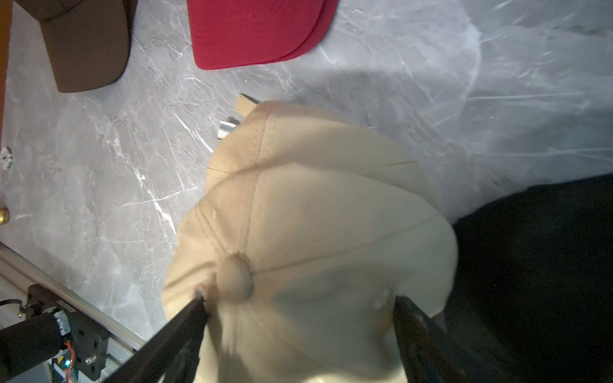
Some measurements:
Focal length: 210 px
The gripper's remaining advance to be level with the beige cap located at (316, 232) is 0.9 centimeters.
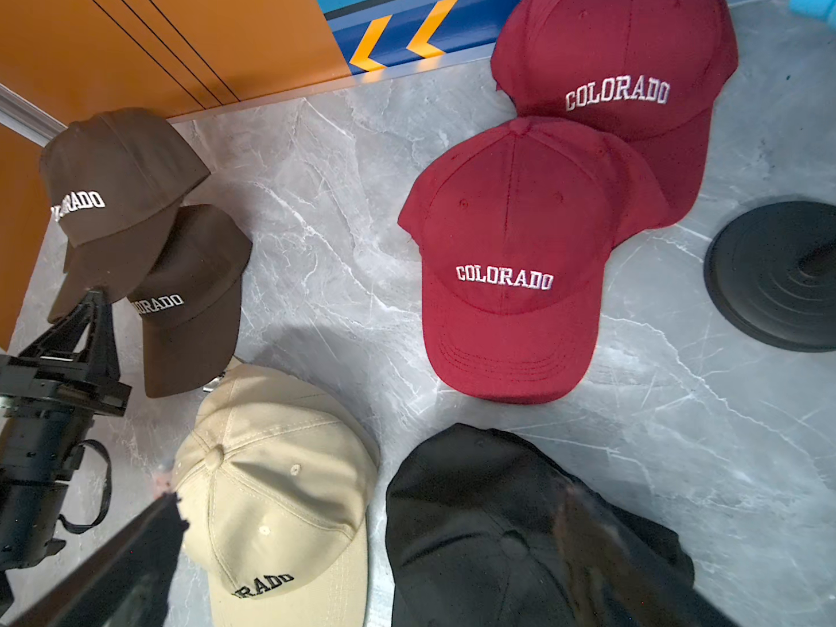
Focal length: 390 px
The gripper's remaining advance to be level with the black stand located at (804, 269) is 20.9 centimeters.
